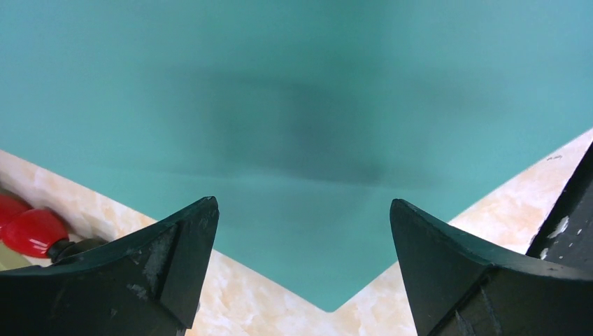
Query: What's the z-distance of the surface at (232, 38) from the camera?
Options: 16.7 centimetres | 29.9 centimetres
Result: 16.7 centimetres
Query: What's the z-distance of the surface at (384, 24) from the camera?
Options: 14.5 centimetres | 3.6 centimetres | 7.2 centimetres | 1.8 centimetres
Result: 14.5 centimetres
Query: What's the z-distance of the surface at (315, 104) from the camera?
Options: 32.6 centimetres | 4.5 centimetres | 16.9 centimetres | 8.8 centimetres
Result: 16.9 centimetres
